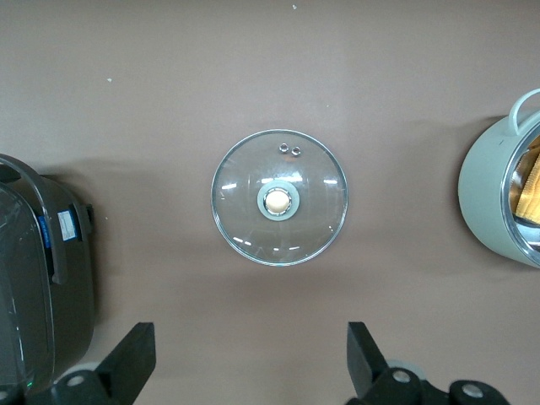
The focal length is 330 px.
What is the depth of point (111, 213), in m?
0.590
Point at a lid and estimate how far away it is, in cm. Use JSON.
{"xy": [278, 198], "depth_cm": 51.6}
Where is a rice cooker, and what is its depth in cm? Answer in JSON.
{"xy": [38, 279], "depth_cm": 45.1}
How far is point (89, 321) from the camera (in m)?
0.552
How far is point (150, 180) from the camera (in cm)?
57.9
